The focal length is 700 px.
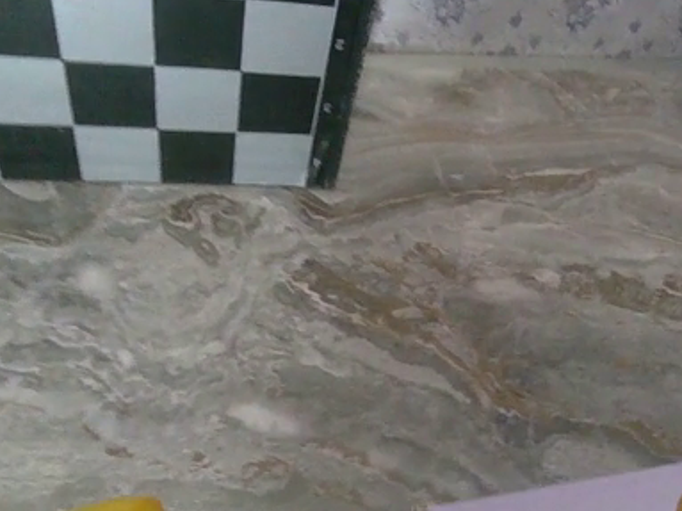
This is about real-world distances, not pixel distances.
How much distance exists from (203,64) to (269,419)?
170 millimetres

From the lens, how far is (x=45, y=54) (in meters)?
0.327

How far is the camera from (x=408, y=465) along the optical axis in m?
0.322

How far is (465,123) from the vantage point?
48.0cm

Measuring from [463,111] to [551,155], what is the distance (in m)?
0.068

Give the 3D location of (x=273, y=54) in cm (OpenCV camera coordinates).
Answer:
(-3.2, -9.6, 34.0)

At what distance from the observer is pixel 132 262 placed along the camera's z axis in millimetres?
367

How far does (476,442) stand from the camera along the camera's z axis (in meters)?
0.334

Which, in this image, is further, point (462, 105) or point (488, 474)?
point (462, 105)

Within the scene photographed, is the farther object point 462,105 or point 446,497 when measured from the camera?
point 462,105

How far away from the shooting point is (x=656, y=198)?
1.531 ft

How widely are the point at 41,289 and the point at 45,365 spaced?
4.2 cm

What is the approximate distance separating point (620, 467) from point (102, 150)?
0.311m

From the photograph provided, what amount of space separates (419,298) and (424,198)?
75 millimetres

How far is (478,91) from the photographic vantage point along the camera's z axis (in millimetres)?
505

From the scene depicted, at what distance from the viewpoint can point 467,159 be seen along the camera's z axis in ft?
1.502

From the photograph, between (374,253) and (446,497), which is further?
(374,253)

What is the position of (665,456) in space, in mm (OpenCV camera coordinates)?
(168, 104, 344)

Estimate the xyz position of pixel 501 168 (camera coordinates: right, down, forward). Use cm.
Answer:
(10.7, -5.8, 45.9)

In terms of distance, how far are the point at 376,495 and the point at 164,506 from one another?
0.297ft

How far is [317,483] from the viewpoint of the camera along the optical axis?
1.019 feet

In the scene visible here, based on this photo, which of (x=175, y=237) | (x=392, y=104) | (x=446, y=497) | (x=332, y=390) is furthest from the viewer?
(x=392, y=104)

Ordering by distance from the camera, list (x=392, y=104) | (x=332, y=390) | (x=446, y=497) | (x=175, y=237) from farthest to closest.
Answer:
1. (x=392, y=104)
2. (x=175, y=237)
3. (x=332, y=390)
4. (x=446, y=497)
